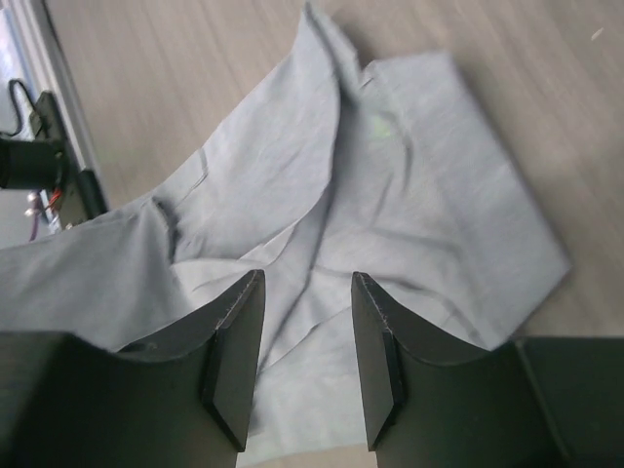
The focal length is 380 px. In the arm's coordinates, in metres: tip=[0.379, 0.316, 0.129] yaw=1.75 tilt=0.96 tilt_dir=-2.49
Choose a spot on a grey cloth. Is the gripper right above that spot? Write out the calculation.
Grey cloth: pixel (343, 170)
Spot straight below the gripper: (399, 255)
Offset right in the picture ≈ -0.040 m
Offset up in the picture ≈ 0.055 m
Picture right, in the arm's axes = (cos(yaw), sin(yaw)) = (cos(1.75), sin(1.75)) = (-0.178, 0.984)
Picture up, in the arm's axes = (-sin(yaw), cos(yaw)) = (-0.984, -0.178)
Move = offset right × picture right + offset up × picture up = -0.040 × (-0.178, 0.984) + 0.055 × (-0.984, -0.178) = (-0.047, -0.049) m
Goal = tip + move = (0.379, 0.316) + (-0.047, -0.049) = (0.332, 0.267) m
Length of the move = √((-0.047)² + (-0.049)²) = 0.068 m
Lined up (within 0.02 m)? 0.068 ≥ 0.02, so no
